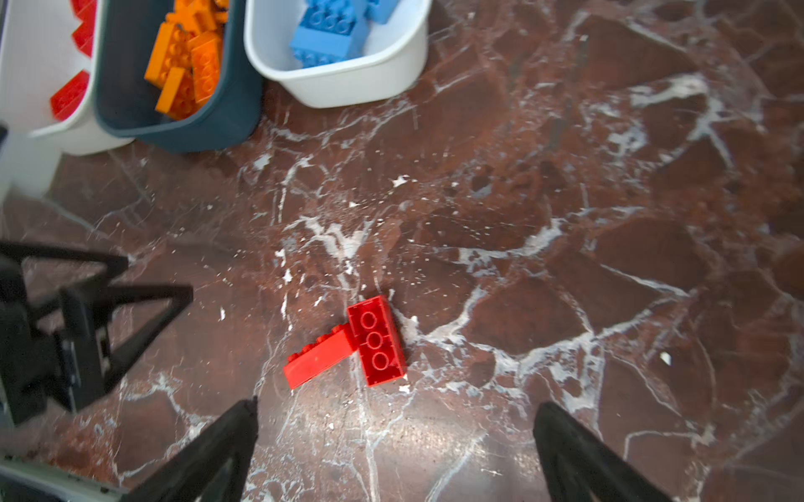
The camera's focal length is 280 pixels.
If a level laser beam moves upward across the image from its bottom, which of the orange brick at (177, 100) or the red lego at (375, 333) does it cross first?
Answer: The red lego.
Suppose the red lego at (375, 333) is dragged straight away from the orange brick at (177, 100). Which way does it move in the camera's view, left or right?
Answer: Right.
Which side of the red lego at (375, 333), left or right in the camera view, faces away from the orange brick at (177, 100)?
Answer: Right.
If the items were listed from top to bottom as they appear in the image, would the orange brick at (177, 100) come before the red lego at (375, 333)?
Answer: Yes.
